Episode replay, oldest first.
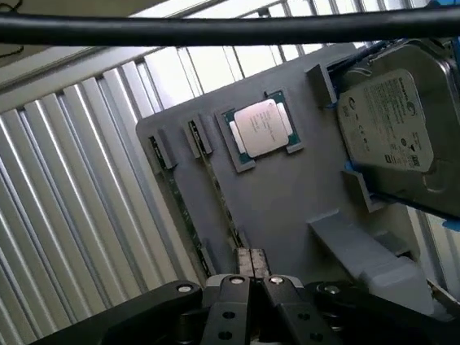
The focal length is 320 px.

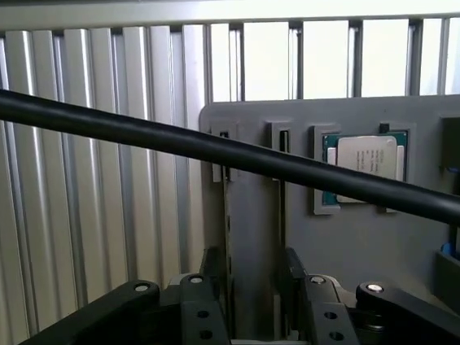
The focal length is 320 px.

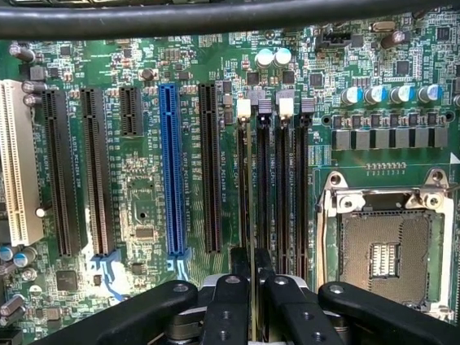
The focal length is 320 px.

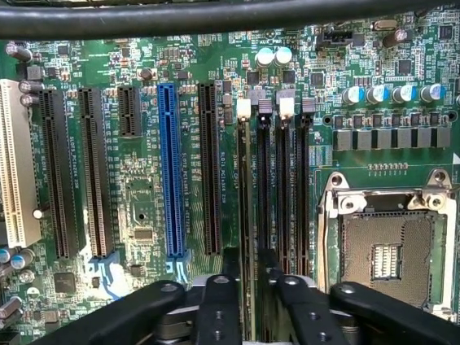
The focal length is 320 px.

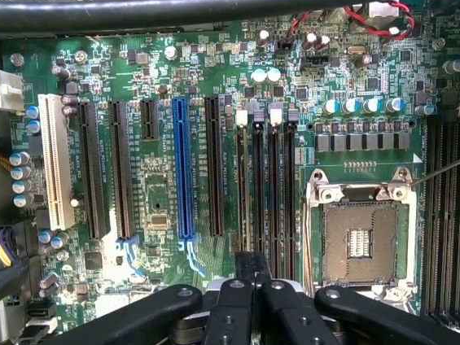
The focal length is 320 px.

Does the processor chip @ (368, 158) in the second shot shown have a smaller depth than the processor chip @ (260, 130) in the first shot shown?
yes

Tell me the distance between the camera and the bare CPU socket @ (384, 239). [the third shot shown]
180 mm

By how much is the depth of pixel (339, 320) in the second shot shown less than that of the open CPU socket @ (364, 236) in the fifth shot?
138 mm

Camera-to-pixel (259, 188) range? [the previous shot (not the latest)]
173 mm

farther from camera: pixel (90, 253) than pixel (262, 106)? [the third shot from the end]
yes

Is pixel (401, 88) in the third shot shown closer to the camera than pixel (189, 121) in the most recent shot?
yes

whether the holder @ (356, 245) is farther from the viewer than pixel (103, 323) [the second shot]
yes

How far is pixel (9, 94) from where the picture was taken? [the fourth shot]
156 mm

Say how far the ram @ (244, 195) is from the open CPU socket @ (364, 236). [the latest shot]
87 mm

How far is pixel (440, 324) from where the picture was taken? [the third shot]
85 mm

